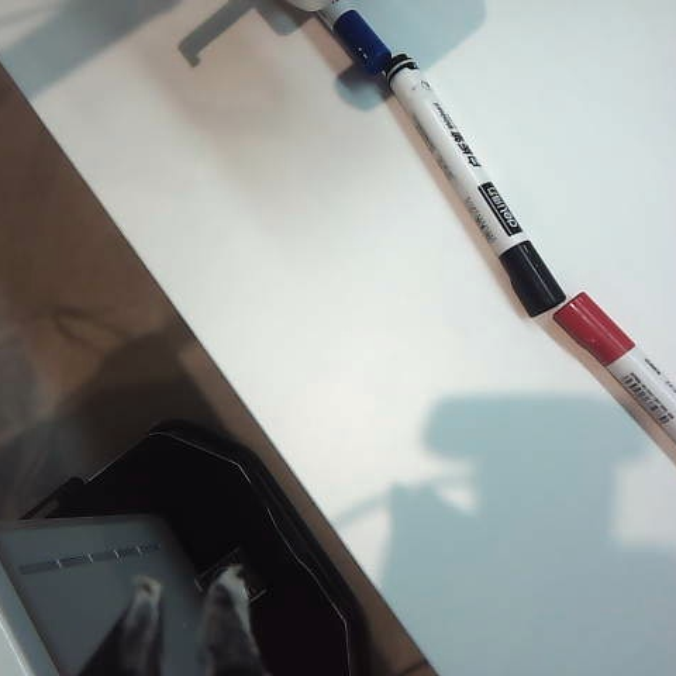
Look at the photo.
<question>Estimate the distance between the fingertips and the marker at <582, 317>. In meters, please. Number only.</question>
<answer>0.241</answer>
